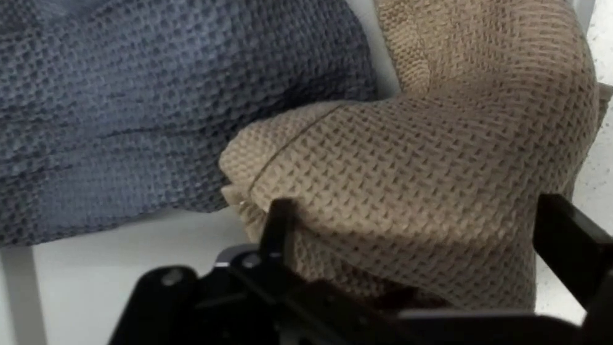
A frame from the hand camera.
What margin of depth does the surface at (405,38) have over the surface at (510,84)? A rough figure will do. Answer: 0.05m
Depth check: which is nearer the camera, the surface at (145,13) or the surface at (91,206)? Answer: The surface at (145,13)
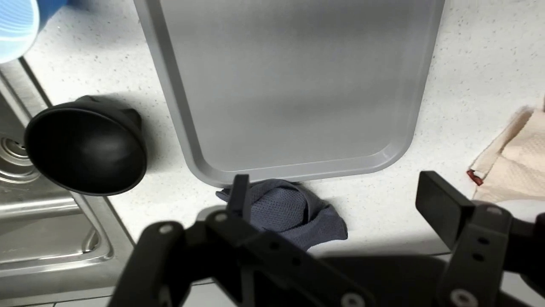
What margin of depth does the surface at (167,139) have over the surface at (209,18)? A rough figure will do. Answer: 0.09m
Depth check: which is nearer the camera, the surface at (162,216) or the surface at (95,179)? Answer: The surface at (95,179)
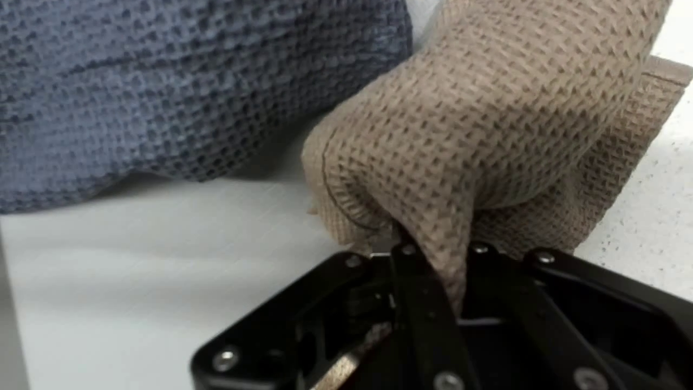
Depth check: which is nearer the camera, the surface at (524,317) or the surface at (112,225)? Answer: The surface at (524,317)
